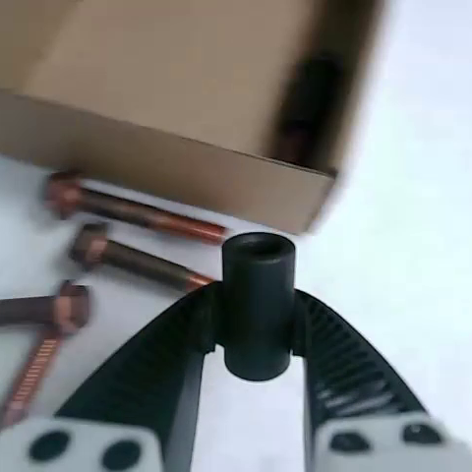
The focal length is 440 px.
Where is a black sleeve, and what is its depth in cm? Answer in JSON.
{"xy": [258, 295], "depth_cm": 11.3}
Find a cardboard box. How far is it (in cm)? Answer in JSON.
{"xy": [177, 88], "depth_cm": 20.7}
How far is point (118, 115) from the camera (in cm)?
20.0
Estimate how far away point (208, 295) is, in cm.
12.2
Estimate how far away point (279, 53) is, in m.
0.22
